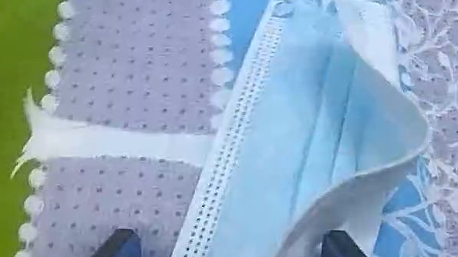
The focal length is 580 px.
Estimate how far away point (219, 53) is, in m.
0.21
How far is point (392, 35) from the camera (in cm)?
23.7
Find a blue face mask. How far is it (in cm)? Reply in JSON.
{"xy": [320, 131], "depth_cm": 19.8}
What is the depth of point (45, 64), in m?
0.19
